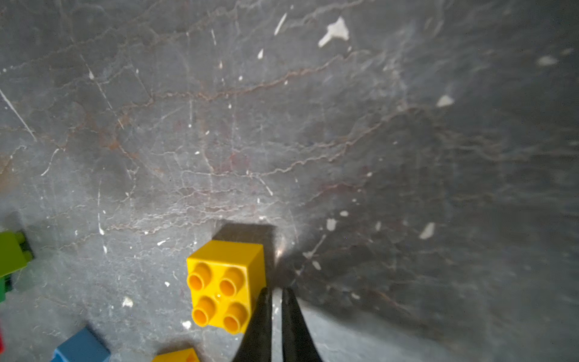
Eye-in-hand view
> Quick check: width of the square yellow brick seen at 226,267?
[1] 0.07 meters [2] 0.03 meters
2
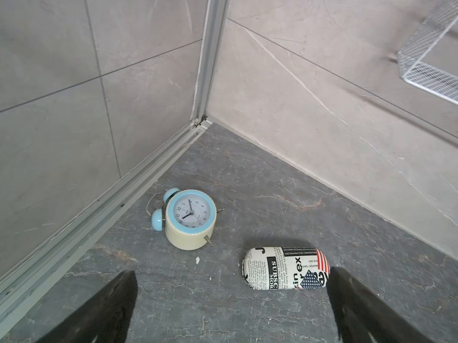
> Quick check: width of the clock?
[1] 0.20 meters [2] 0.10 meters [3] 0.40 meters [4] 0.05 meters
2
